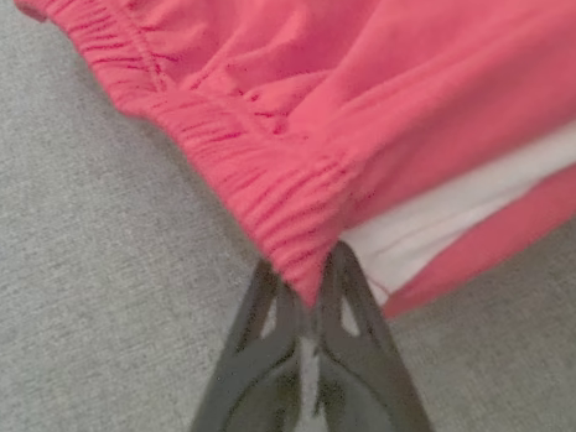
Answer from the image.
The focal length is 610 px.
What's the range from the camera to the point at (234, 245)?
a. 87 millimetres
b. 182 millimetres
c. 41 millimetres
b. 182 millimetres

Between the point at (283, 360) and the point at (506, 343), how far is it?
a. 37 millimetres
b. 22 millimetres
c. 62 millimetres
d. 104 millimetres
d. 104 millimetres

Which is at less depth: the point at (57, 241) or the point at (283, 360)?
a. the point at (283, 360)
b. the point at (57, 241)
a. the point at (283, 360)

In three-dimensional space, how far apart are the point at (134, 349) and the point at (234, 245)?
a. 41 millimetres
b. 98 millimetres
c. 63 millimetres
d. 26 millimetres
a. 41 millimetres

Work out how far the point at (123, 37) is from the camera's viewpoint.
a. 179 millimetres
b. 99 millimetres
a. 179 millimetres

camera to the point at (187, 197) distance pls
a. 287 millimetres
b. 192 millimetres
b. 192 millimetres

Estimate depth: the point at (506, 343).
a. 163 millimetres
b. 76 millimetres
a. 163 millimetres

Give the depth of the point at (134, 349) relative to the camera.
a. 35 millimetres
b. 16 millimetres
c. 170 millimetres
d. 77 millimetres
c. 170 millimetres

